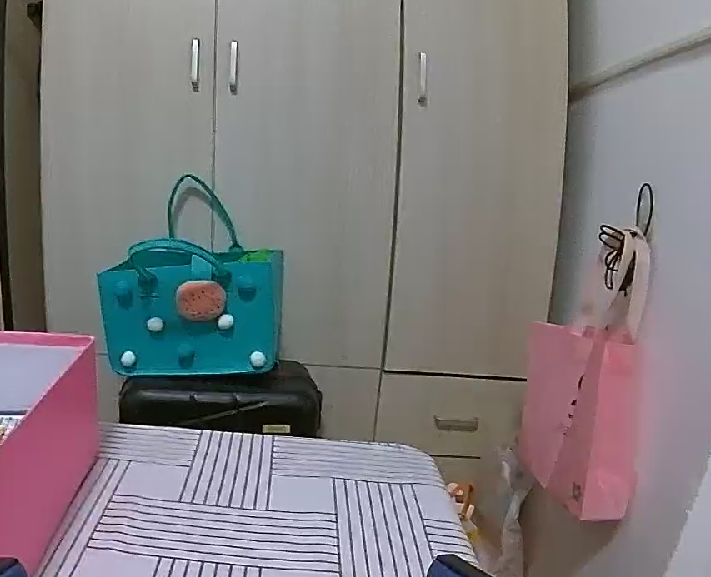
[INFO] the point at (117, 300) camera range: 102.3 cm
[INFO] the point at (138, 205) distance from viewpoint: 117.8 cm
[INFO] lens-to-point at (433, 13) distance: 117.0 cm
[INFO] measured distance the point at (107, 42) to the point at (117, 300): 54.0 cm
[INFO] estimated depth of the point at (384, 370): 130.3 cm
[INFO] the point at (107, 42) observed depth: 110.8 cm
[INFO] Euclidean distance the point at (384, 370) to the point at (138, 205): 60.9 cm
